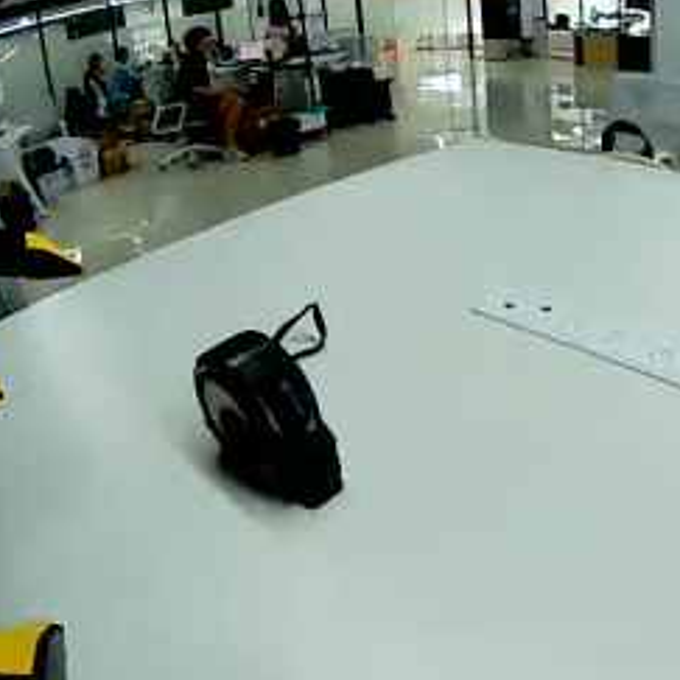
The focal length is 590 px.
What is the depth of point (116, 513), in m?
0.340
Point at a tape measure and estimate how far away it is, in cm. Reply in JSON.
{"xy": [270, 415], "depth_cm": 31.9}
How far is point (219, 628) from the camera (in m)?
0.267
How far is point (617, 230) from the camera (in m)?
0.669
